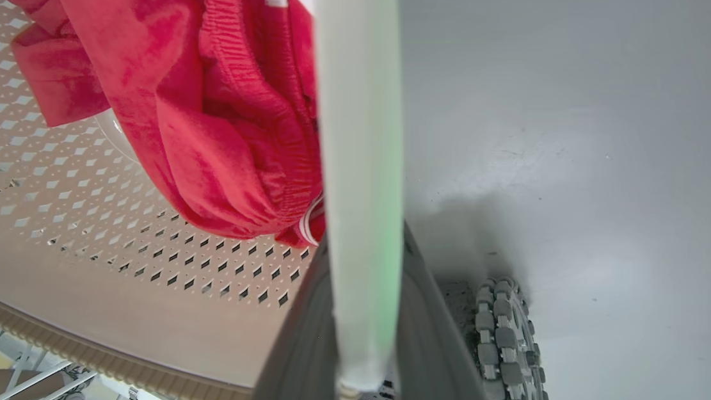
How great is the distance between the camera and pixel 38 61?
0.627ft

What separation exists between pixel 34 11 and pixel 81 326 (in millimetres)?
199

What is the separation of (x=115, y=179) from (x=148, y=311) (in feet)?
0.45

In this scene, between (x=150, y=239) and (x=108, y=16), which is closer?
(x=108, y=16)

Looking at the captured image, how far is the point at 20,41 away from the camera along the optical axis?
19.2cm

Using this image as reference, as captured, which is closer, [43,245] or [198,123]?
[198,123]

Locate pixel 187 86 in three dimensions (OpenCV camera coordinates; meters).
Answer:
(-0.085, -0.057, 0.157)

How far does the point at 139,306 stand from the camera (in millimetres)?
193

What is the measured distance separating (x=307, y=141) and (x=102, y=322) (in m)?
0.16

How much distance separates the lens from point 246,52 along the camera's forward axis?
6.09 inches

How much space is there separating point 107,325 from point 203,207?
0.09 metres

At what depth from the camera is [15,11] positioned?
0.647 ft

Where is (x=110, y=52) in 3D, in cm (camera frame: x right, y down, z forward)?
(-14.8, -8.9, 18.4)

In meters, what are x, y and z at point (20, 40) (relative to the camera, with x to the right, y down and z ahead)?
(-0.217, -0.103, 0.192)

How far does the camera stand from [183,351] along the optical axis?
6.75 inches

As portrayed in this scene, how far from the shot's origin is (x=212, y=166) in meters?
0.16

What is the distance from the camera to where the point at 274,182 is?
168 mm

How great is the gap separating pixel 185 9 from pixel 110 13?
48 millimetres

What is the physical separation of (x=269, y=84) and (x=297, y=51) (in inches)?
0.96

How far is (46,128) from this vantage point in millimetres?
236
